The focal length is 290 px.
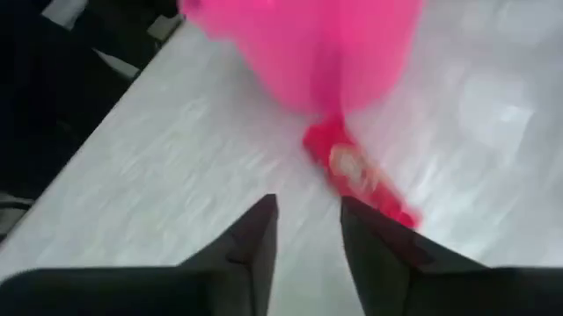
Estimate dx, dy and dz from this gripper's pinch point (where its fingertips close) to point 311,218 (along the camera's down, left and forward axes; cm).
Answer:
(1.9, -0.9, 7.2)

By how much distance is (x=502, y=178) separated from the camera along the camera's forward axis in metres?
0.160

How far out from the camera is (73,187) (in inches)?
9.89

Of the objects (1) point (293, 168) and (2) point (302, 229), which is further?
(1) point (293, 168)

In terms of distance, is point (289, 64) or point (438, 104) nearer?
point (289, 64)

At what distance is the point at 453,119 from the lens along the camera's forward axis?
0.599 feet

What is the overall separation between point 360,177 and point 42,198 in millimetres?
278

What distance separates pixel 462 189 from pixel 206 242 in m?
0.163

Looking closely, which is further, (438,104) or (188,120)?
(188,120)

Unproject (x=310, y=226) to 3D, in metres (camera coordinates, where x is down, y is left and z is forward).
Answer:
(0.042, -0.018, 0.179)

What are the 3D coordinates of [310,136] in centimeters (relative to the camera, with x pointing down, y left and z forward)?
(-1.6, -2.1, 20.4)

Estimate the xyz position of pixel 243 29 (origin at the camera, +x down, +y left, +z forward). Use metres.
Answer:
(-0.065, 0.019, 0.141)

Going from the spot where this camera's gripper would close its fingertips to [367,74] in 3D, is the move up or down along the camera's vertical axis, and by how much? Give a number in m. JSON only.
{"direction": "up", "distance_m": 0.071}

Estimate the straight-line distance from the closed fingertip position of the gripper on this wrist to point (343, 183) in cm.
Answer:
7.8

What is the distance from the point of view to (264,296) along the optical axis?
8.5cm

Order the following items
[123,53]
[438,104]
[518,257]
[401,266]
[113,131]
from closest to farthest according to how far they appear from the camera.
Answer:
[401,266]
[518,257]
[438,104]
[113,131]
[123,53]

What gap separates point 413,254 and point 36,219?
30.6 cm

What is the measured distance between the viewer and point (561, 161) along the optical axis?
0.155 metres

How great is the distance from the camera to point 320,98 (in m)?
0.192

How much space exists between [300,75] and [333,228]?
0.095 m

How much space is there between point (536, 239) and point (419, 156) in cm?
7.0

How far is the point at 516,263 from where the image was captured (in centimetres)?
14.1

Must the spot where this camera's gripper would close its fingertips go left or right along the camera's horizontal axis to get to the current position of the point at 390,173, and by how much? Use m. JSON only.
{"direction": "right", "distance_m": 0.058}

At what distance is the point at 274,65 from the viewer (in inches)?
6.57

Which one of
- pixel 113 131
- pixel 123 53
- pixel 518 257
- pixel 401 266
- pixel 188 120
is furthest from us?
pixel 123 53

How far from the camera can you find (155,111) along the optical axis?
265 mm

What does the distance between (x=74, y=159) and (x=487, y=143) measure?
335 millimetres
